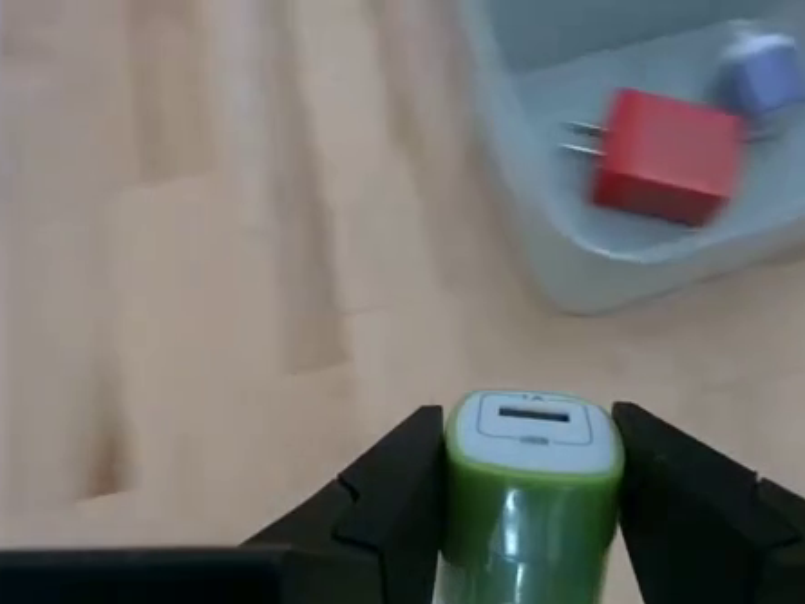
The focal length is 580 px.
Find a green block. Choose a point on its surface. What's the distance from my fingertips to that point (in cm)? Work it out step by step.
Where the fingertips would meet: at (523, 429), depth ~ 10.9 cm
Green block: at (532, 489), depth ~ 8.2 cm
Forward = object depth - fingertip depth = 8.2 - 10.9 = -2.7 cm
Right of the fingertips ~ -0.1 cm
Down from the fingertips ~ 0.4 cm
Straight-line distance = sqrt(forward**2 + right**2 + down**2) = sqrt((-2.7)**2 + (-0.1)**2 + 0.4**2) = 2.7 cm
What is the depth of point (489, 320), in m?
0.244
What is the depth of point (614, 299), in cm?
22.9
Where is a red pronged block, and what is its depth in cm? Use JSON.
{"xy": [664, 156], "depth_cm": 23.6}
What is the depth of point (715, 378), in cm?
24.2
